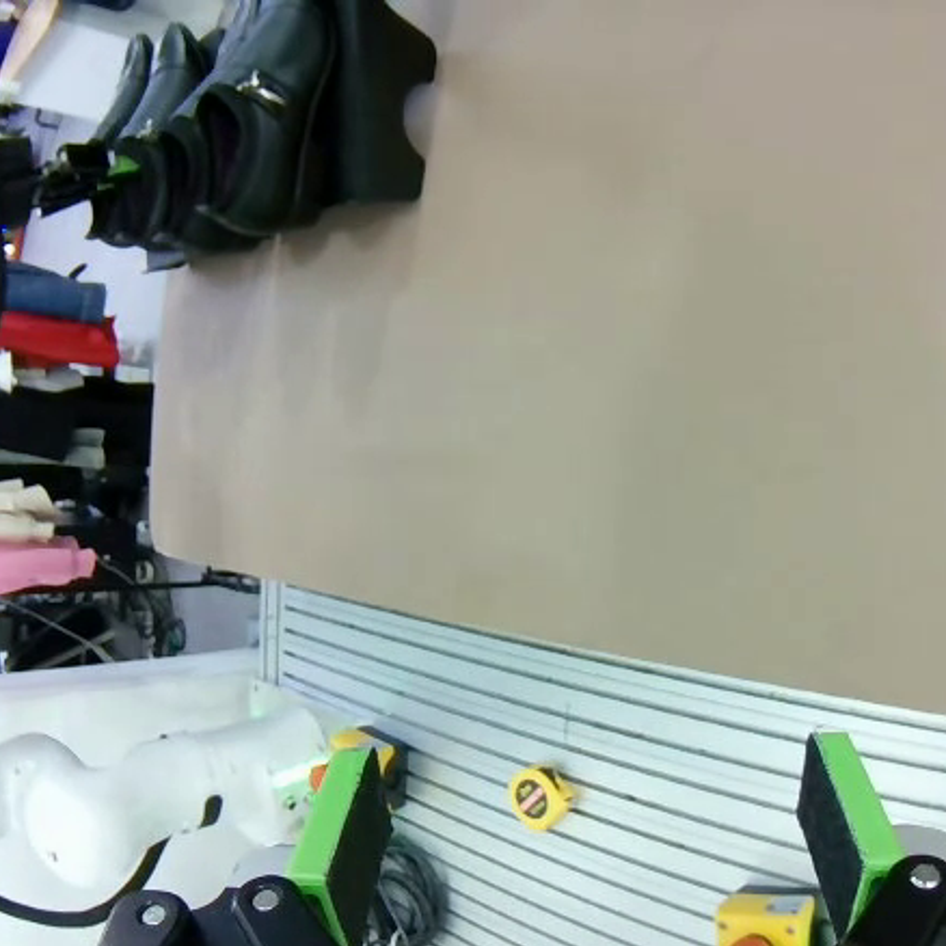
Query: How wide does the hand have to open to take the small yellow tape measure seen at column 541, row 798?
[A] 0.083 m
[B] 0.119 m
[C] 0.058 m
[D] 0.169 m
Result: C
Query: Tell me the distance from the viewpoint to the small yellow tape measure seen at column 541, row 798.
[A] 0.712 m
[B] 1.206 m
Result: A
